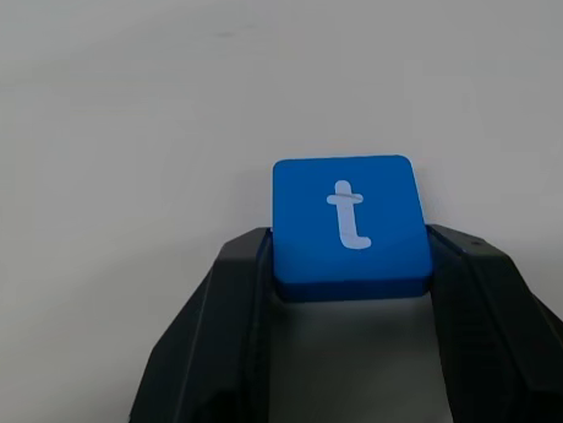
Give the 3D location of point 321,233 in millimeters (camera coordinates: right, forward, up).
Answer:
(8, 94, -4)

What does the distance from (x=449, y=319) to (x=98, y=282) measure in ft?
0.247

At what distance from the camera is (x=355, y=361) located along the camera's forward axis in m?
0.100

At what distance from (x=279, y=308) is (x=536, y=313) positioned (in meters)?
0.056

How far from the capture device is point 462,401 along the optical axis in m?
0.074

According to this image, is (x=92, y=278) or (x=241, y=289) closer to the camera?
(x=241, y=289)

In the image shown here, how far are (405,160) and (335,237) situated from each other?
0.083ft

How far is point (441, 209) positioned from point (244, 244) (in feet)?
0.192

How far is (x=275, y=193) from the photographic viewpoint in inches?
3.96

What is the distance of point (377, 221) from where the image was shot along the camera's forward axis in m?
0.095

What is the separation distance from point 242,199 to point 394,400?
0.059 meters

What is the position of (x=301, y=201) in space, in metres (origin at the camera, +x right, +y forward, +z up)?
(0.004, 0.099, 0.002)

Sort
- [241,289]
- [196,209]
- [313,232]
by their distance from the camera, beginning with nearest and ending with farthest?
[241,289] < [313,232] < [196,209]

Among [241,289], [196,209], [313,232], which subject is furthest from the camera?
[196,209]

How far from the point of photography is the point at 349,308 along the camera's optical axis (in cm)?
10.8

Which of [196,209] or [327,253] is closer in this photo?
[327,253]

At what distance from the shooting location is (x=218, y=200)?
0.123 m

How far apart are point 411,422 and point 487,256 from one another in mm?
38

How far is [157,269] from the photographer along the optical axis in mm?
112

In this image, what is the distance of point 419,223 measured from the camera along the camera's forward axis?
94mm

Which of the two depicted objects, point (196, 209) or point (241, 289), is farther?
point (196, 209)

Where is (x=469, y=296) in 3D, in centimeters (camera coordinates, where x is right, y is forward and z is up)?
(2.8, 7.2, -1.3)

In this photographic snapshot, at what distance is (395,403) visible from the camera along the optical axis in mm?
94
